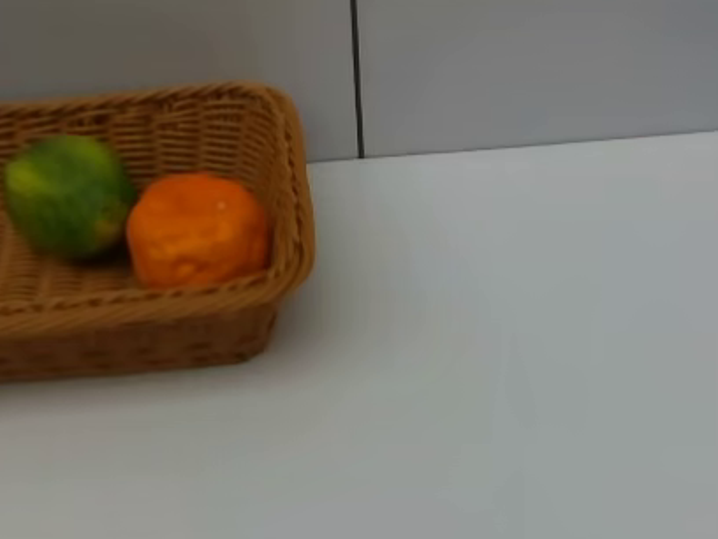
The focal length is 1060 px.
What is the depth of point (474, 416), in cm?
51.0
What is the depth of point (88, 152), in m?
0.556
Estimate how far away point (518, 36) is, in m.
0.605
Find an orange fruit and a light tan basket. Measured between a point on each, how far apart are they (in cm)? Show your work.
Orange fruit: at (197, 231), depth ≈ 51.7 cm
Light tan basket: at (18, 316), depth ≈ 47.9 cm
Gap across the image ≈ 8.7 cm
Depth gap = 51.7 - 47.9 = 3.8 cm
Distance = √(gap across the image² + depth gap²) = √(8.7² + 3.8²) = 9.5 cm
